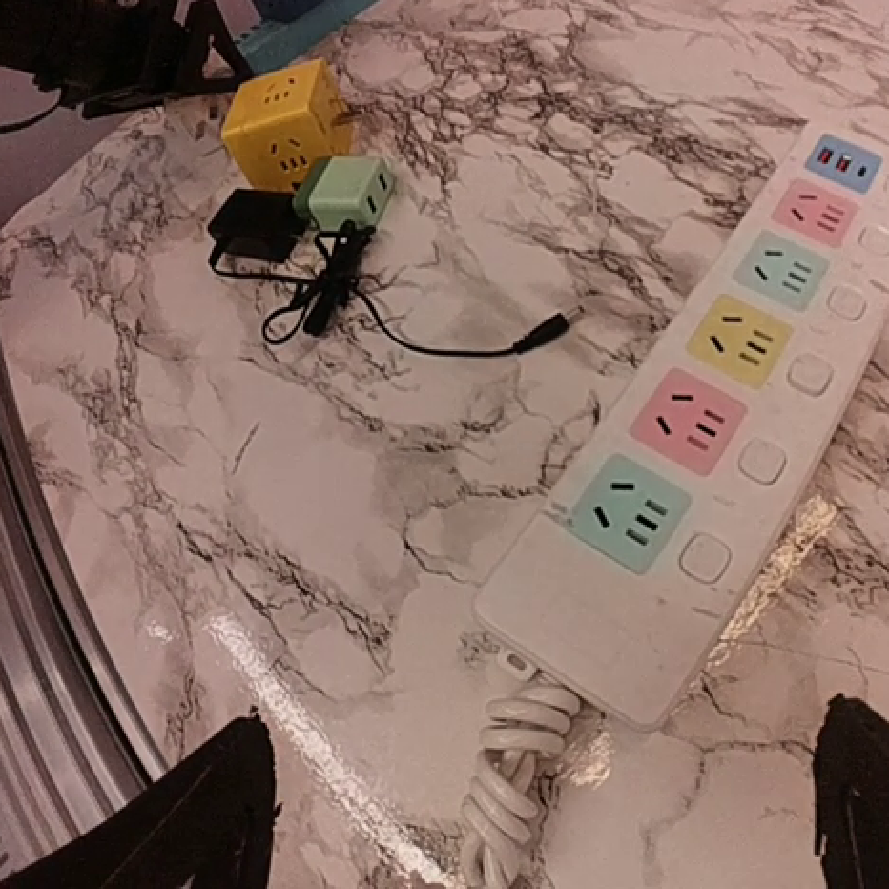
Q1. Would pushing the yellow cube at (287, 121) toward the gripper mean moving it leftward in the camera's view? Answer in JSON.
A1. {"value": "no"}

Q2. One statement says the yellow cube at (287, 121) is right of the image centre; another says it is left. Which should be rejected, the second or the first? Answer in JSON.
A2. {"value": "the first"}

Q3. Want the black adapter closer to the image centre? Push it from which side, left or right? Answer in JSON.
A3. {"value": "left"}

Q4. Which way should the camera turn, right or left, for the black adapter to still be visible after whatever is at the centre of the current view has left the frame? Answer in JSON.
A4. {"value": "left"}

